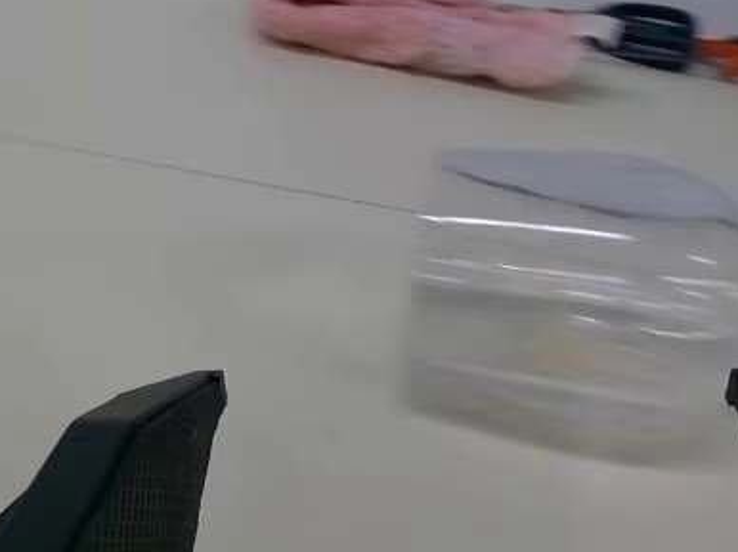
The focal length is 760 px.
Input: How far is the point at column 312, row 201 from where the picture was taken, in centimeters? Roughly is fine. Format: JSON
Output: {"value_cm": 31}
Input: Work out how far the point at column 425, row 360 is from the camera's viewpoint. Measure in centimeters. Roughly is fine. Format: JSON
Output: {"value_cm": 22}
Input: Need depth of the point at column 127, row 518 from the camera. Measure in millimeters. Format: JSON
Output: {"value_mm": 70}
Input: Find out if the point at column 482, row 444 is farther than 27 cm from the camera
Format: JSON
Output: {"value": false}
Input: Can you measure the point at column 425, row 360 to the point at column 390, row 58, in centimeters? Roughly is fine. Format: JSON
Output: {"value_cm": 31}
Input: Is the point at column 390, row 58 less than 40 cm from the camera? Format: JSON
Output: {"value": false}
